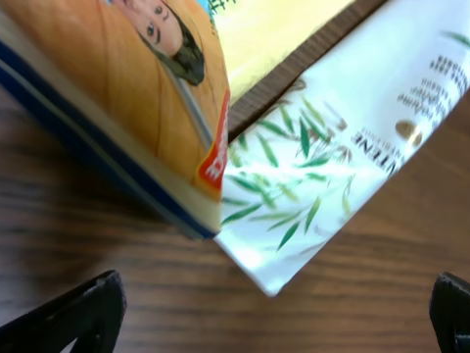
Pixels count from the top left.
how far is the white tube located at x=358, y=156 in front of gripper along the direction its pointing
Tell me briefly.
About 0.047 m, forward only.
Relative to the claw's center line in the wrist camera, how far up or down is the white tube located at x=358, y=156? Tell me briefly.
Just 0.025 m up.
L/R offset to the white tube located at x=358, y=156 from the tips? Tell me briefly.
0.033 m to the right, roughly.
